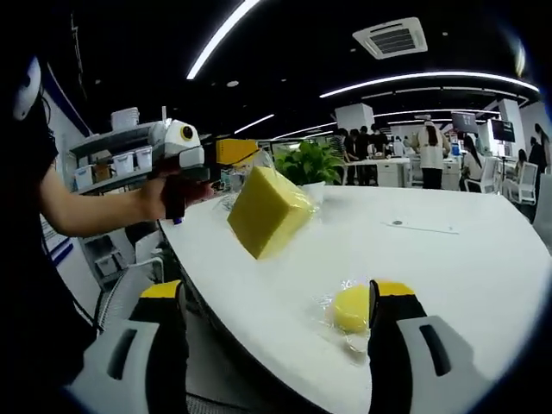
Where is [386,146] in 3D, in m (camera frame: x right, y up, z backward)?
(2.548, 1.342, -3.532)

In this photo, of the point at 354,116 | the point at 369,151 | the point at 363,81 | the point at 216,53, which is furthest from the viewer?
the point at 354,116

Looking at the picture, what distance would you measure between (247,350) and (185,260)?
1.447 ft

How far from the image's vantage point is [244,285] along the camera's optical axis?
39.8cm

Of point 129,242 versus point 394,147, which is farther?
point 394,147

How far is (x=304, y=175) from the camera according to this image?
82.7cm

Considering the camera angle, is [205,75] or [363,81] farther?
[363,81]

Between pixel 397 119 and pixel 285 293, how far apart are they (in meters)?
7.13

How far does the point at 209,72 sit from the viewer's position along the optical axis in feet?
7.77

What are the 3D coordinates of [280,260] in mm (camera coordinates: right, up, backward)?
(10, -156, -483)

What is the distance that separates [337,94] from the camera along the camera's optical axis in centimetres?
384.7

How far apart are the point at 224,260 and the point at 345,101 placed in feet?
19.35

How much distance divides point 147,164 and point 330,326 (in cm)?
230.5

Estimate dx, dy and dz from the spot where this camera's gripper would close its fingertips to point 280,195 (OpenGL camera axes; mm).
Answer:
(-8, 63, -40)

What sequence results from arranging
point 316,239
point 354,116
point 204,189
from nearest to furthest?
point 204,189, point 316,239, point 354,116

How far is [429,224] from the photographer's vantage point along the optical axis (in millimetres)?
458

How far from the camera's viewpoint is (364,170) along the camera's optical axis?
363.9 cm

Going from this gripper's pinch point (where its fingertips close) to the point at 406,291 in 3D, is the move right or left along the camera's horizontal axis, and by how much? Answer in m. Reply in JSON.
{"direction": "right", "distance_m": 0.060}

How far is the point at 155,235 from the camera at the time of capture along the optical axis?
1140 millimetres

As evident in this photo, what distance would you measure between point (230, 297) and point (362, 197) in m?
0.83

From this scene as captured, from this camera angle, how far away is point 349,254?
1.454 ft

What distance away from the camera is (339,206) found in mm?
846

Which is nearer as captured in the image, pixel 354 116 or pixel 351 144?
pixel 351 144

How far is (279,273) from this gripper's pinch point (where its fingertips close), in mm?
319

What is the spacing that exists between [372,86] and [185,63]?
4.37 metres

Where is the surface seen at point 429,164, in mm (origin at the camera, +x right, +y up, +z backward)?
(2059, 536, -1787)

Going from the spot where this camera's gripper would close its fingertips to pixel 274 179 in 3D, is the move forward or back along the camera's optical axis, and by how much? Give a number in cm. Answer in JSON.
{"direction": "forward", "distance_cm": 5.2}
